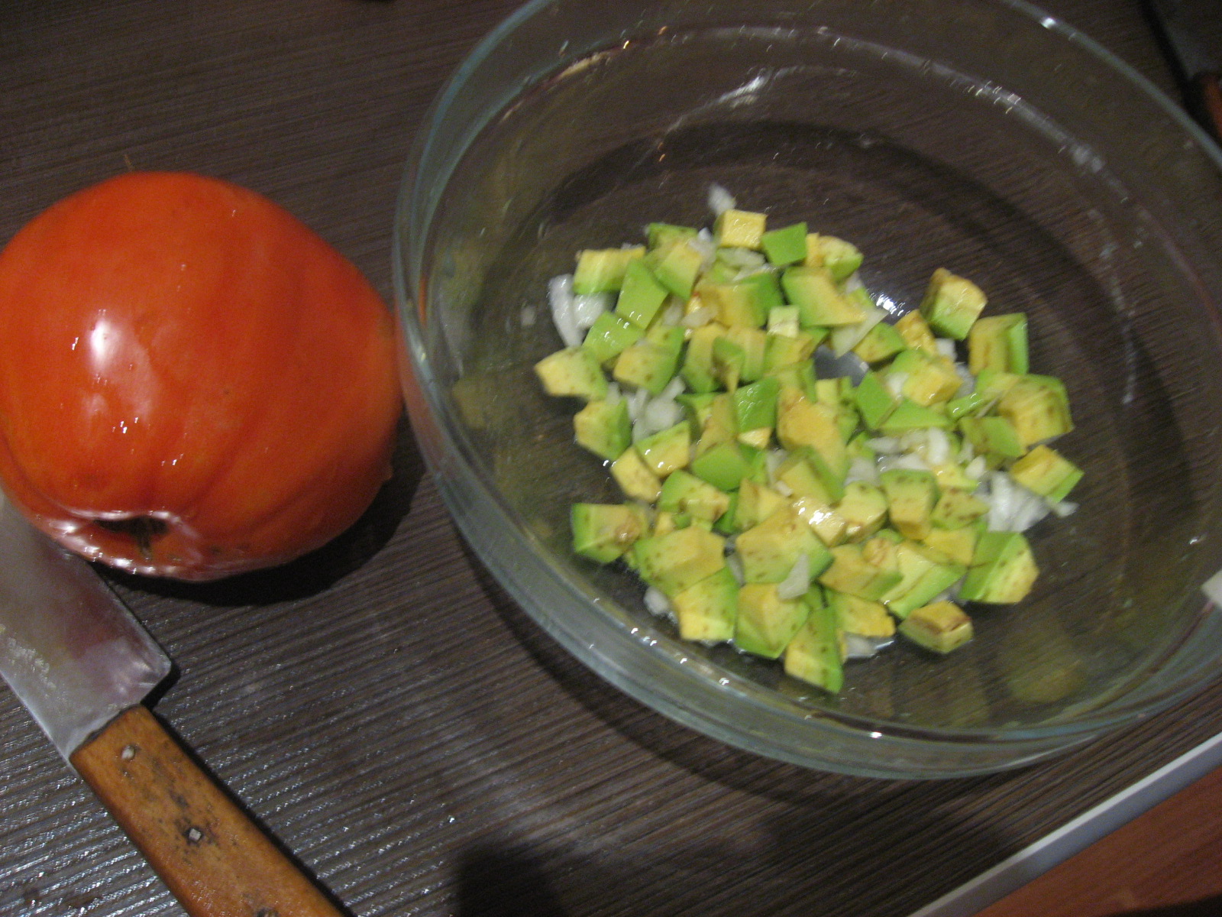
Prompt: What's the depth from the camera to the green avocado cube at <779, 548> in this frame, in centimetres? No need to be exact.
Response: I'd say 28 cm.

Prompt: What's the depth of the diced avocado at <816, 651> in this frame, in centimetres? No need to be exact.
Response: I'd say 28 cm.

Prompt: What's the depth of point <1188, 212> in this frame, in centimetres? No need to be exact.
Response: I'd say 33 cm.

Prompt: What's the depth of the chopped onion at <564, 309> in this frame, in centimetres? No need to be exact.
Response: I'd say 32 cm.

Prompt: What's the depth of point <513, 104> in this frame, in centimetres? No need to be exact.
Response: I'd say 32 cm.

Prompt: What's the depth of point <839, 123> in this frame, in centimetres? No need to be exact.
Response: I'd say 35 cm.

